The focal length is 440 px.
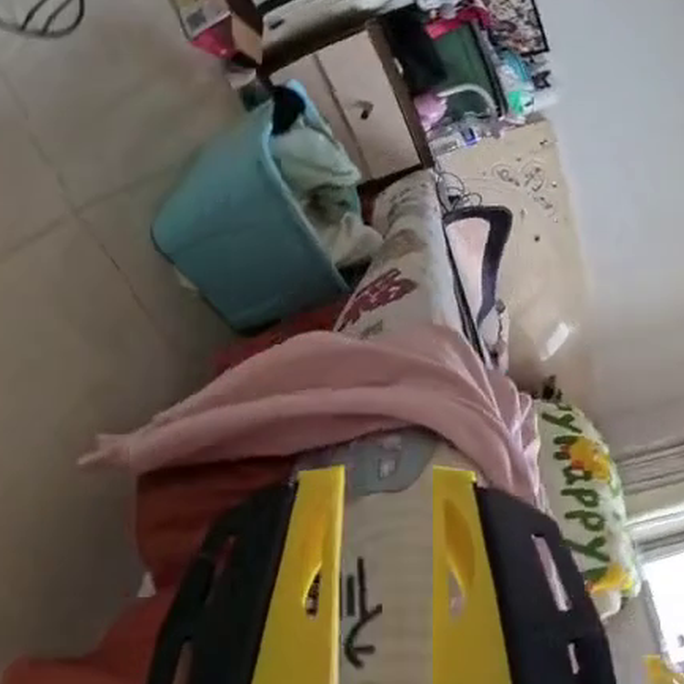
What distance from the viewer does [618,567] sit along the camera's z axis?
1465 millimetres

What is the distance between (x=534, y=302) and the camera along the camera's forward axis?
7.552 feet

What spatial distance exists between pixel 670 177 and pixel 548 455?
166.1 cm

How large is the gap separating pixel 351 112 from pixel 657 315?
2.071 metres

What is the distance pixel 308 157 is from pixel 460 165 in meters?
1.341

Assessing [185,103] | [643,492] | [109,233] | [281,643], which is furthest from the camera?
[643,492]

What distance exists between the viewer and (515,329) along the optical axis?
7.722 feet

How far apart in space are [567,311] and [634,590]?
1535 mm

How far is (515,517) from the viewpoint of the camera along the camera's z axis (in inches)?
3.64

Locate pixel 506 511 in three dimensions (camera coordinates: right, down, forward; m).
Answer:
(0.039, 0.039, 0.094)

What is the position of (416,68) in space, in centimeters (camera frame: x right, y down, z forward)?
(24.1, -103.0, 152.1)

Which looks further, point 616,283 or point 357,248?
point 616,283

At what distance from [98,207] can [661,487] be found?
9.225 feet

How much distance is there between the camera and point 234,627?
0.067m

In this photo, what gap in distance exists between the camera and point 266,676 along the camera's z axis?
58 mm

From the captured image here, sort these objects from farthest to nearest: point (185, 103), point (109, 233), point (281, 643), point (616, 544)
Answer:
point (616, 544) > point (185, 103) > point (109, 233) > point (281, 643)

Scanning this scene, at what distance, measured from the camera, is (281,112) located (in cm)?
90.0

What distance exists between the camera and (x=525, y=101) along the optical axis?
1.660m

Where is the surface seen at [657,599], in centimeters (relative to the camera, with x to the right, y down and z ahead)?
(179.7, 135.8, 179.7)

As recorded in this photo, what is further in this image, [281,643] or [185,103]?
[185,103]

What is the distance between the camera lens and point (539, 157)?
200.6 centimetres

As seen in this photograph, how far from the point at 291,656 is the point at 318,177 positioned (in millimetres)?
930

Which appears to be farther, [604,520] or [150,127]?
[604,520]
